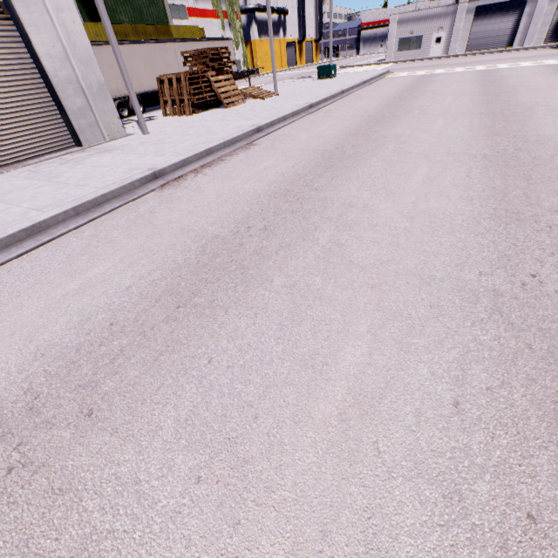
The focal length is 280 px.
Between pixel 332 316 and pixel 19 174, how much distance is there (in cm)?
1022

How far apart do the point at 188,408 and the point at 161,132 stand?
39.8 feet

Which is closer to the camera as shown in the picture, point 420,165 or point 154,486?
point 154,486

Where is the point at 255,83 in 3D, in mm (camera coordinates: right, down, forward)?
(-2898, -24555, 35000)

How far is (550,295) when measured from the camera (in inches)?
111

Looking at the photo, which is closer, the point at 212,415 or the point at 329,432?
the point at 329,432

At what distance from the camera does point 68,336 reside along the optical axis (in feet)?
10.0

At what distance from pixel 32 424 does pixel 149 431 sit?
1.04 meters

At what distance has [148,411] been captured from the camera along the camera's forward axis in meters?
2.29

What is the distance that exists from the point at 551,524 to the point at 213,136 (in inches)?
432

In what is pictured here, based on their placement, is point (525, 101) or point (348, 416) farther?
point (525, 101)

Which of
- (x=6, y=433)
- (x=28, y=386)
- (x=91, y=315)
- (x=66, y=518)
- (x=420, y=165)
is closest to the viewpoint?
(x=66, y=518)

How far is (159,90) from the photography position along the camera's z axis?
48.2 ft

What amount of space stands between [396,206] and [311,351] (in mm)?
3321

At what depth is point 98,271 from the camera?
4.05 meters

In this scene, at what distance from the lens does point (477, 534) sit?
60.5 inches

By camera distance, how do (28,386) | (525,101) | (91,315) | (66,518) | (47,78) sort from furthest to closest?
(525,101)
(47,78)
(91,315)
(28,386)
(66,518)

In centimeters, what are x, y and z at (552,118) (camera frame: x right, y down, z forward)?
(794, -467, 810)

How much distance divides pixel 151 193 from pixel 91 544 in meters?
6.24

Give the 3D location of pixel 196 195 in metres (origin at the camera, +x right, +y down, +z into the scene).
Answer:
(-1.79, -1.81, 6.07)

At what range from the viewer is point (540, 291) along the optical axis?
288 cm

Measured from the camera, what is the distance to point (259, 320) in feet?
9.73

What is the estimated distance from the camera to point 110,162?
8.16m
